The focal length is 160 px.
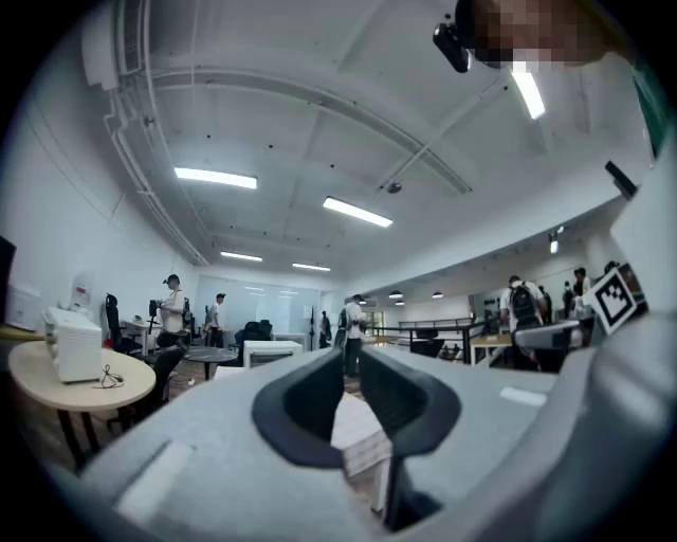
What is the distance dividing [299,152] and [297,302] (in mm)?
4755

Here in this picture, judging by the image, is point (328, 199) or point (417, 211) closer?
point (328, 199)

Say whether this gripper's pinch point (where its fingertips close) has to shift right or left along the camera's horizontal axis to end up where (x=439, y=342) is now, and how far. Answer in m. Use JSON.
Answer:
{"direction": "right", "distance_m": 1.389}

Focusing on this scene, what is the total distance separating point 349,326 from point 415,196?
3179 mm

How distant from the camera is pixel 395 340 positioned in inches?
142.83

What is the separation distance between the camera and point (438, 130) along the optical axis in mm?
1624

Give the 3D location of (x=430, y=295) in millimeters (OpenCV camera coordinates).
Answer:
(3223, 1125, 5753)

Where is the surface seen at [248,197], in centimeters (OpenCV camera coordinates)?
(-228.0, -160.8, 317.8)

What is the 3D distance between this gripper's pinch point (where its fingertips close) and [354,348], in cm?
347.2

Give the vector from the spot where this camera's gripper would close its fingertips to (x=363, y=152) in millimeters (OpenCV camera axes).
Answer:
(262, -1930, 2188)

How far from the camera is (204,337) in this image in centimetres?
369.1

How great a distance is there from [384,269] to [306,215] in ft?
8.75

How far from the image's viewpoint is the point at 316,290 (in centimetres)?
612.1

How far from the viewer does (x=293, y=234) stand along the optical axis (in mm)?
4871

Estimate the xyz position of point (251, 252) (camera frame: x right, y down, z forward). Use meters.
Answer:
(-3.442, -0.523, 5.243)

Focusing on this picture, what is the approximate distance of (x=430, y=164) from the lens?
2124 millimetres

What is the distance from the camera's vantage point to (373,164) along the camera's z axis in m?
2.51

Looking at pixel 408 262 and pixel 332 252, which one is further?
pixel 332 252

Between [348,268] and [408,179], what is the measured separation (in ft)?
14.72

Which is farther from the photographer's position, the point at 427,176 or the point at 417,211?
the point at 417,211

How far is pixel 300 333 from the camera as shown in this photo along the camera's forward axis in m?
5.17

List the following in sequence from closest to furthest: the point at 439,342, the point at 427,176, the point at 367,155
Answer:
the point at 439,342
the point at 367,155
the point at 427,176

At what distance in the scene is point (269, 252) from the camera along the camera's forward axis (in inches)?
221.87

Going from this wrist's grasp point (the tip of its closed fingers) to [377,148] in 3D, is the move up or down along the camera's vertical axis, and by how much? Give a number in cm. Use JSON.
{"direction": "up", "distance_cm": 195.6}

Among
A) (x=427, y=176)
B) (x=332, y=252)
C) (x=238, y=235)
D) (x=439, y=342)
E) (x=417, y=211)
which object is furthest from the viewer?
(x=332, y=252)

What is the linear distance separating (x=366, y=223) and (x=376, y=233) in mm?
632

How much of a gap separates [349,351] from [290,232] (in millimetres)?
3744
